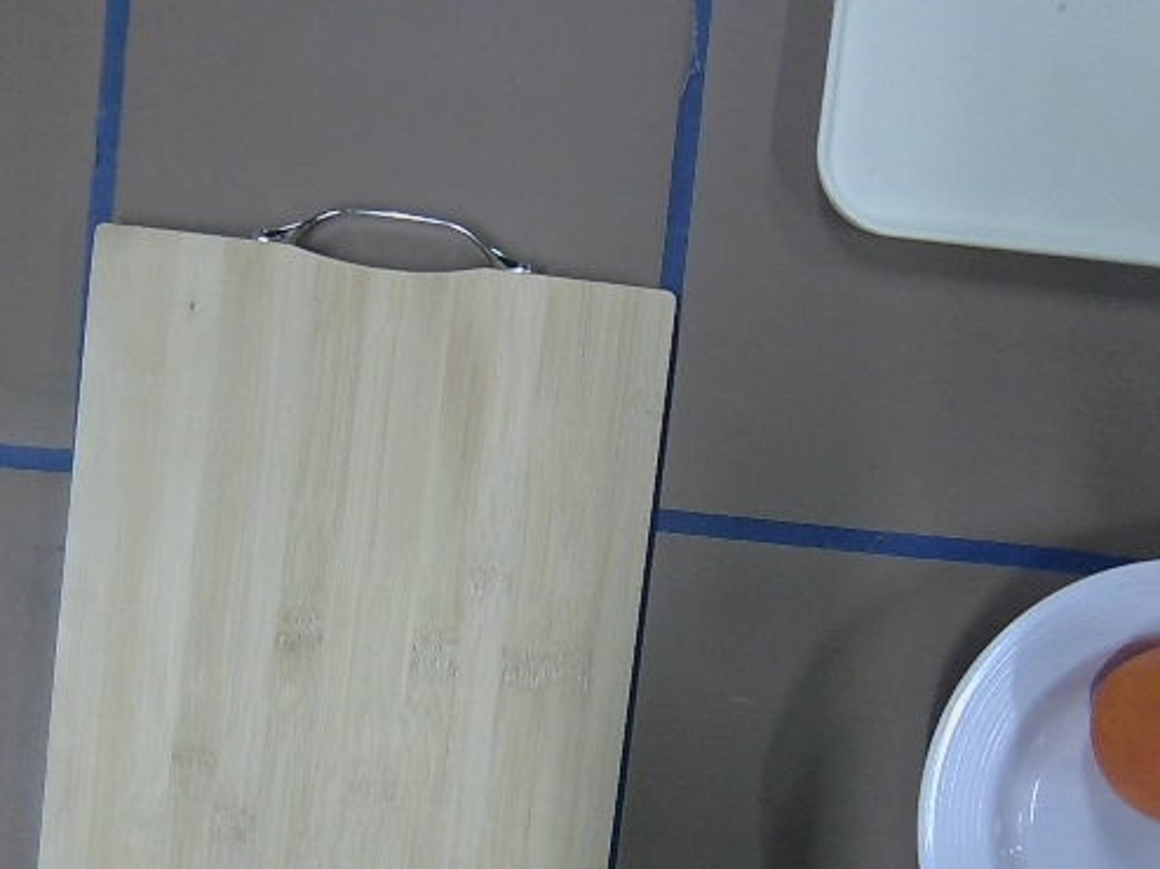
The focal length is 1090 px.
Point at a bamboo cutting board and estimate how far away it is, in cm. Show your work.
Position in the image: (355, 637)
Edge pixels: (60, 613), (629, 677)
Size in pixels = sqrt((629 - 60)^2 + (677 - 613)^2) = 573 px
Physical size ≈ 24.3 cm
Depth = focal length * physical size / size in pixels = 1090 * 24.3 / 573 = 46.2 cm
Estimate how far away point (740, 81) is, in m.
0.457
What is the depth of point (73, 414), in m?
0.465
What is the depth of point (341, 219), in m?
0.459
